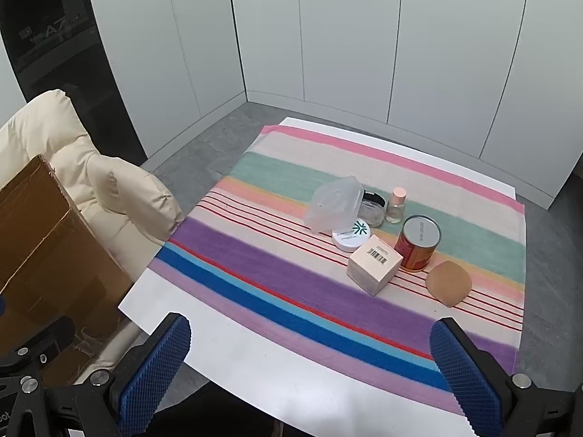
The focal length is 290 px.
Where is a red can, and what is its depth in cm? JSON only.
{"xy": [419, 243], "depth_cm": 34.5}
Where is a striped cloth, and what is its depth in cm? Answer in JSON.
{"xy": [260, 263], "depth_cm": 40.3}
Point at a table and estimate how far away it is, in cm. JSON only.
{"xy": [232, 352], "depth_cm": 32.7}
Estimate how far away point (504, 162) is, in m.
1.039
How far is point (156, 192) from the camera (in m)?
0.429
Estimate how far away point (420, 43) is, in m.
0.889
